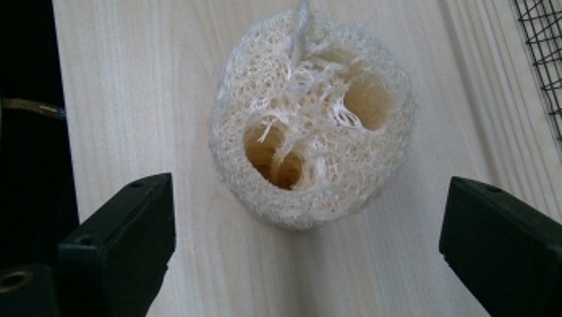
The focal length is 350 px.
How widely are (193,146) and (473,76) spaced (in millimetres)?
151

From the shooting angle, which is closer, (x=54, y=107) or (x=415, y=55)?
(x=415, y=55)

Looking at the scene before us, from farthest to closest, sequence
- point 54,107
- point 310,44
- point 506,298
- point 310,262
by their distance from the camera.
point 54,107 > point 310,262 > point 310,44 > point 506,298

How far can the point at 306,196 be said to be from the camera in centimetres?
10.0

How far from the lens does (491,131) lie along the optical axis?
0.599 feet

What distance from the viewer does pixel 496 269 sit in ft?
0.26

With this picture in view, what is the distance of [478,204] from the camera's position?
84 mm

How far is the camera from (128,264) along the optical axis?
0.07m

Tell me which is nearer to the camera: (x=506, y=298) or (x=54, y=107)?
(x=506, y=298)

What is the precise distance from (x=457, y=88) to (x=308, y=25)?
12.3 centimetres

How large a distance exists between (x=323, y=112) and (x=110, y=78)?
0.14 meters

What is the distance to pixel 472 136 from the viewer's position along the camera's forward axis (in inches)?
7.16

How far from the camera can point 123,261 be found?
0.07m

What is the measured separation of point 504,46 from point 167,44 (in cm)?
18.0

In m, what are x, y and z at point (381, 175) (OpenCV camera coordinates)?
(0.029, 0.005, 0.102)

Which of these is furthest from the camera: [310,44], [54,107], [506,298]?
[54,107]

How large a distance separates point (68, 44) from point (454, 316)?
242 mm

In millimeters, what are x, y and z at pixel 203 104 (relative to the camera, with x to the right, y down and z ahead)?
(-41, -28, 183)

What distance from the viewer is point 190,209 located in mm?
174

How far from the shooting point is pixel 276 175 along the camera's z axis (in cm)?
11.0

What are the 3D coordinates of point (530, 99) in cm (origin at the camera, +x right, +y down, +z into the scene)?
(13.0, -3.1, 18.6)

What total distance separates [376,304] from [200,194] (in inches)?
3.99

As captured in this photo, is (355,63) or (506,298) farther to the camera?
(355,63)
